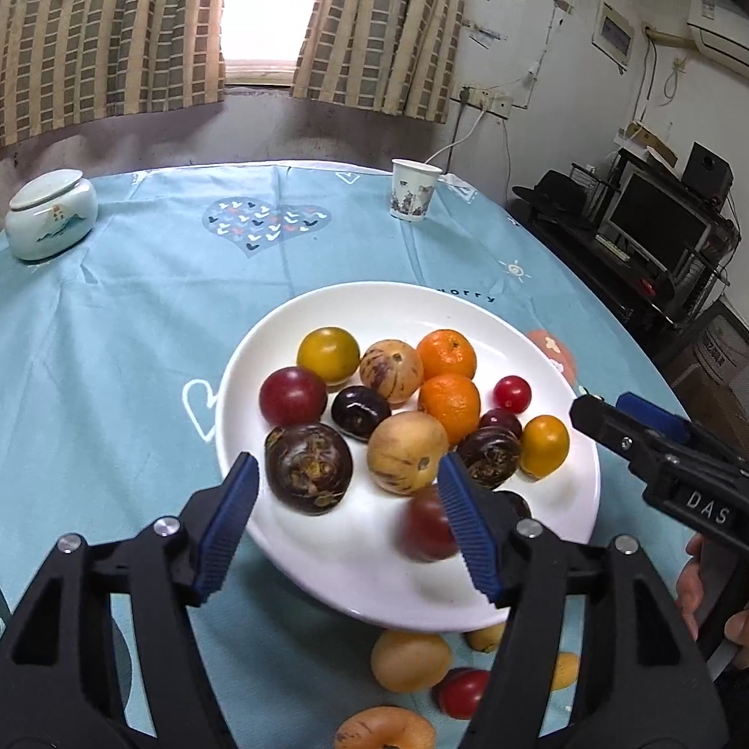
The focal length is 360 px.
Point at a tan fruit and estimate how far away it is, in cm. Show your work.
Location: (405, 452)
Opposite edges: (386, 491), (424, 412)
Size in pixels = sqrt((424 - 386)**2 + (491 - 412)**2) = 88 px
True size ~ 4.6 cm
Depth = focal length * true size / size in pixels = 360 * 4.6 / 88 = 18.8 cm
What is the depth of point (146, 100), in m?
0.596
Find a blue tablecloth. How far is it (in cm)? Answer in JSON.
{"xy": [75, 357], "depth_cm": 22.0}
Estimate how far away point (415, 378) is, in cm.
22.0
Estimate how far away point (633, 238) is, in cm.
102.4
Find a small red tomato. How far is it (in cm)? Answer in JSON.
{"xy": [512, 393], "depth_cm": 23.3}
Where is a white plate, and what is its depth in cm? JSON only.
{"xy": [347, 572], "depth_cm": 15.4}
